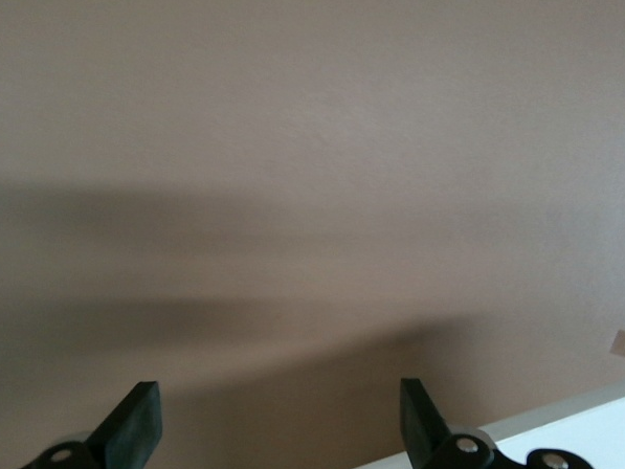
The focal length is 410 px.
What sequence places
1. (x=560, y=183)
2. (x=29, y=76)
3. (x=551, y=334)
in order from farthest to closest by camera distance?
(x=551, y=334)
(x=560, y=183)
(x=29, y=76)

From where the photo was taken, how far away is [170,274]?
28.3 centimetres

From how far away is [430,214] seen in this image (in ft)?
1.04

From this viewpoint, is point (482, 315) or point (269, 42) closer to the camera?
point (269, 42)

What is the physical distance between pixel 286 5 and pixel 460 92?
141mm

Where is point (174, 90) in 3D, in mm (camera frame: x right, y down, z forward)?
(-91, -94, 264)

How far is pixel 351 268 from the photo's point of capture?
311 millimetres

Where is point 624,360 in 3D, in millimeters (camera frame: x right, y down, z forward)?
(295, 120, 384)

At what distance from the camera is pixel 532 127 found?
1.060ft

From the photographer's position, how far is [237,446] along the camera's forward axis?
0.32 m

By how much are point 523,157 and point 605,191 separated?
88mm

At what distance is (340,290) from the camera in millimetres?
312

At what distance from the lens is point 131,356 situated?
0.943 ft

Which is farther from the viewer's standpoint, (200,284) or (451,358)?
(451,358)

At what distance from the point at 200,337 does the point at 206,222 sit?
0.09m

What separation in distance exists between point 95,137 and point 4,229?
83 mm

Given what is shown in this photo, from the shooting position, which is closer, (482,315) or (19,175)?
(19,175)

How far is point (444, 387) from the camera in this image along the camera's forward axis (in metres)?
0.35

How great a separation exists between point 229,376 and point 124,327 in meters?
0.09

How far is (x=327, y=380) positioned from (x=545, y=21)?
1.071 feet

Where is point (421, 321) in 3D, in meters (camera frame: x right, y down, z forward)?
(0.089, 0.071, 0.332)

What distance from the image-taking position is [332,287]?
0.31 meters

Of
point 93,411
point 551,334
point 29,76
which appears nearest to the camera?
point 29,76
